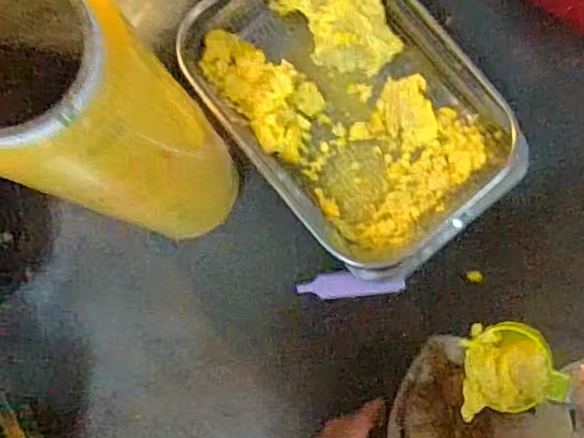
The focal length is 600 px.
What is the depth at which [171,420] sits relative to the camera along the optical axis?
22.82 inches

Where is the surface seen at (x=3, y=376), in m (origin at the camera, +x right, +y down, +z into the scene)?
(-0.256, 0.142, 0.575)

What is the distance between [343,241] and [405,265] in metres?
0.062

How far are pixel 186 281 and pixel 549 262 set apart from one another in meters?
0.356

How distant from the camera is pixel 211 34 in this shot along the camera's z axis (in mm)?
572

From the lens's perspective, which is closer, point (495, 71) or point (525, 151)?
point (525, 151)

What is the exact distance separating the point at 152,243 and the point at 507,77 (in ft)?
1.269

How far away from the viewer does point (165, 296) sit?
23.40 inches

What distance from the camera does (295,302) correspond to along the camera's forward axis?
0.574 m

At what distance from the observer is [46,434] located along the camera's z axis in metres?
0.583

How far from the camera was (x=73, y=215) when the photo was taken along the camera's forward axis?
1.941ft

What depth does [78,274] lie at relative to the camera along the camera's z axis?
594 mm

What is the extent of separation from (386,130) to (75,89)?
1.156 feet

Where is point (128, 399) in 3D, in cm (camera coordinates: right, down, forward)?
(-15.2, 17.0, 58.6)

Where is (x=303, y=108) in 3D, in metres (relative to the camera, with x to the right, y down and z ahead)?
(0.013, -0.108, 0.590)

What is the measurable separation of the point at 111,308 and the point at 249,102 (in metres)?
0.237

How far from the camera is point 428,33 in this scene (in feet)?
1.825

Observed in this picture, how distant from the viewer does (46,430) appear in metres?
0.584

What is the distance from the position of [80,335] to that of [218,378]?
0.136 meters
